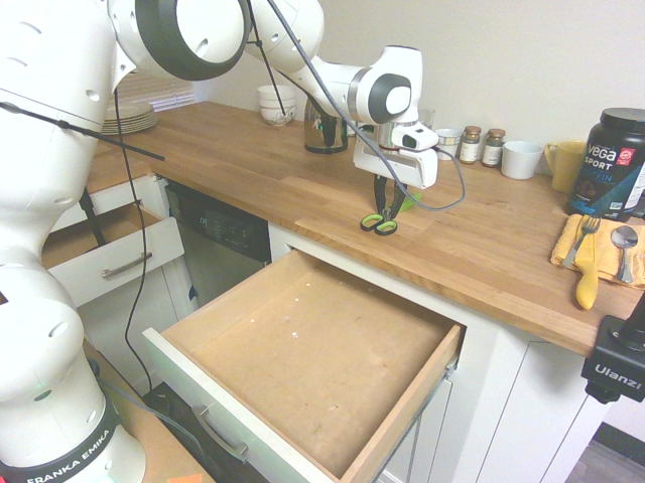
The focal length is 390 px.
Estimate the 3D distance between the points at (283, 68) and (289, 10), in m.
0.091
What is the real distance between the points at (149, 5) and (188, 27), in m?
0.034
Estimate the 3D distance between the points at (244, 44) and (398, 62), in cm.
38.9
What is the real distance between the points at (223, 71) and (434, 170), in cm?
50.2
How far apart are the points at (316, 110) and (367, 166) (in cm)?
17.9
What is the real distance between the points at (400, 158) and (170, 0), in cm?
55.2
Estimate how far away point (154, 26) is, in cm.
32.8
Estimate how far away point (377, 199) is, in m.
0.886
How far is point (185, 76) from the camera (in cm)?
37.2
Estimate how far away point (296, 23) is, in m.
0.469
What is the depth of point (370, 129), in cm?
83.7
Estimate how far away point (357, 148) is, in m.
0.867
